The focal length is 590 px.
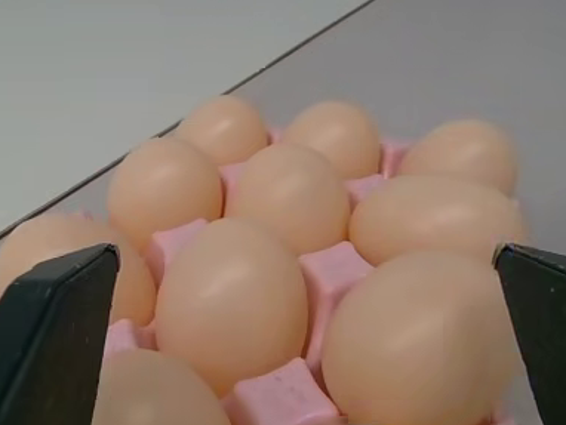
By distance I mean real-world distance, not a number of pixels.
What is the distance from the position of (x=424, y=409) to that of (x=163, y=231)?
0.100 metres

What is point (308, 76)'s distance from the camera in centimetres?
36.4

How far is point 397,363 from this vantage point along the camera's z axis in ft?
0.366

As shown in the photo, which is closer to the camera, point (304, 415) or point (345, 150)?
point (304, 415)

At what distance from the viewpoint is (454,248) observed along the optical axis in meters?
0.152

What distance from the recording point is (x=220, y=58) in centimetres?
39.7

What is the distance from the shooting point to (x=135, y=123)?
31.5cm

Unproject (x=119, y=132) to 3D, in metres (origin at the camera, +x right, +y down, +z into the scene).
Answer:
(-0.087, -0.042, 0.307)

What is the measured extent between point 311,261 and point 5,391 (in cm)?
10.8

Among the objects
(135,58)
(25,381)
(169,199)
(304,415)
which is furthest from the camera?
(135,58)

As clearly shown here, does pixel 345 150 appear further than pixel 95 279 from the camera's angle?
Yes

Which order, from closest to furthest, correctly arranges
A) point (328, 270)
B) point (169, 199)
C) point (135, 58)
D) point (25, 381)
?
1. point (25, 381)
2. point (328, 270)
3. point (169, 199)
4. point (135, 58)

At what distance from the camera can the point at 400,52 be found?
390 mm

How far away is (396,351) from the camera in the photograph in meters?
0.113

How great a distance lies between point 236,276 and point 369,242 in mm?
42

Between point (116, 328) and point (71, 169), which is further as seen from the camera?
point (71, 169)

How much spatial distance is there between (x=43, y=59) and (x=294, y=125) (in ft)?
0.890

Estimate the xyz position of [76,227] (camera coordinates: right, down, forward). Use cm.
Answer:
(-5.7, 0.4, 15.8)

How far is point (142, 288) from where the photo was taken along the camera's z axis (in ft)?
0.506

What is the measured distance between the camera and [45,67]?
40.1 cm

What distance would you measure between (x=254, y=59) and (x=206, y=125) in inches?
7.09

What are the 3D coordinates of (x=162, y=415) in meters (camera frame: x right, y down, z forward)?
(-0.023, 0.038, 0.106)
